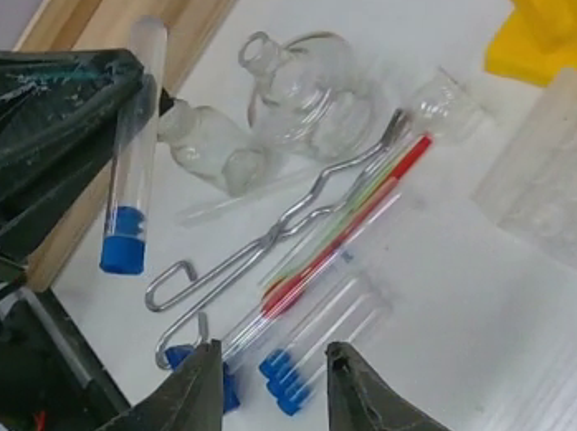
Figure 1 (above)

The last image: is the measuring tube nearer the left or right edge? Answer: left
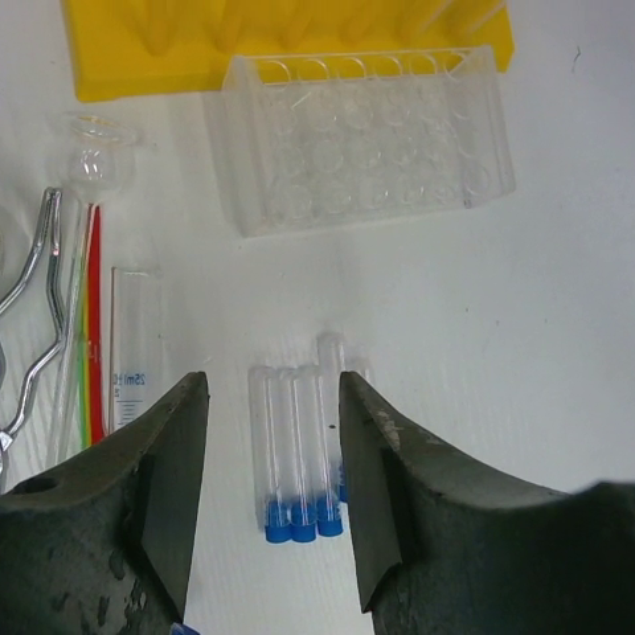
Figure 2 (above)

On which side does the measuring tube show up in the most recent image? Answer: left
